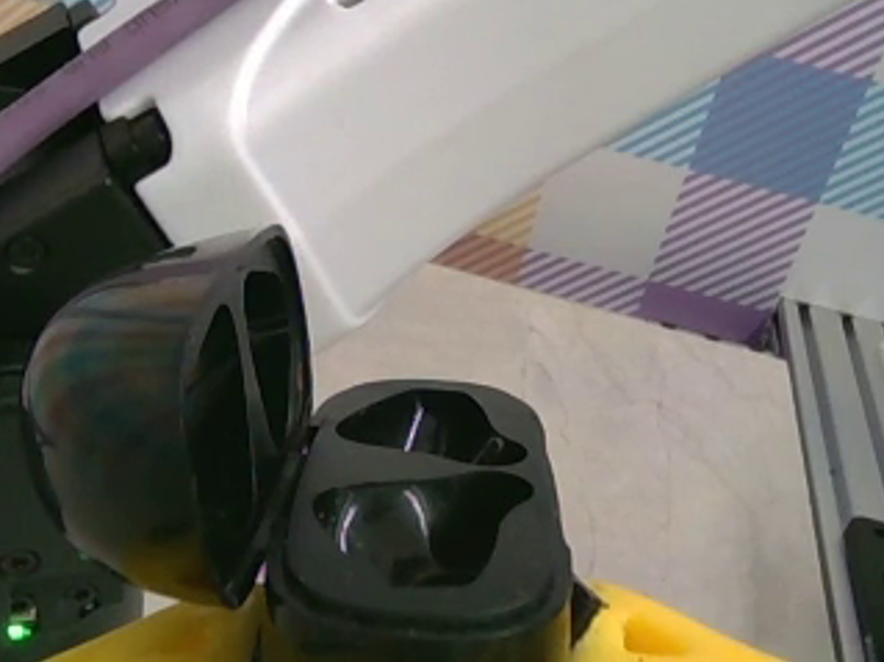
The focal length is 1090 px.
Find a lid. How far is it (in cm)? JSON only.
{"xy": [173, 378], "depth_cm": 6.7}
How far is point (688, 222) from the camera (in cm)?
73.9
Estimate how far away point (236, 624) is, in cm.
7.9
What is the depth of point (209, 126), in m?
0.159
